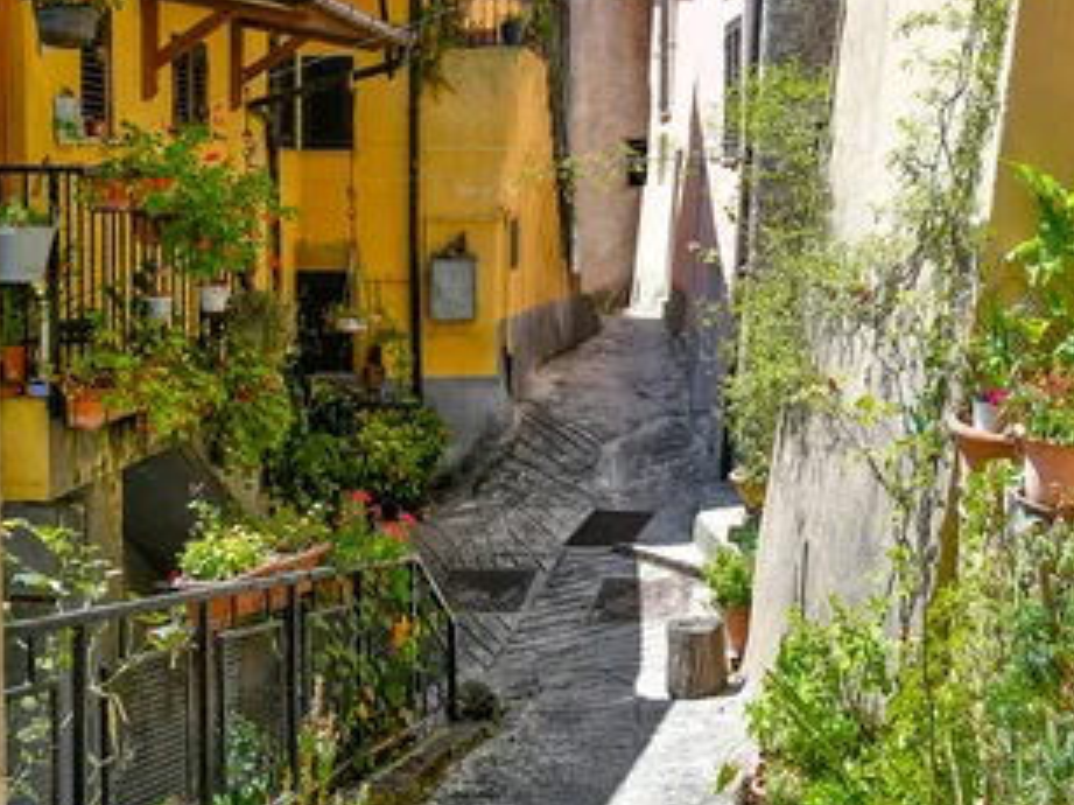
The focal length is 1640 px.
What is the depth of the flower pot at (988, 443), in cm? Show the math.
Opposite edges: (952, 443), (1017, 443)
Actual span ≈ 22.1 cm
Apparent span = 1017 - 952 = 65 px
Distance from the camera = focal length · actual span / apparent span = 1640 · 22.1 / 65 = 557.6 cm
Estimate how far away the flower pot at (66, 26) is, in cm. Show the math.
Opposite edges: (35, 22), (106, 22)
Actual span ≈ 38.4 cm
Apparent span = 106 - 35 = 71 px
Distance from the camera = focal length · actual span / apparent span = 1640 · 38.4 / 71 = 887.0 cm
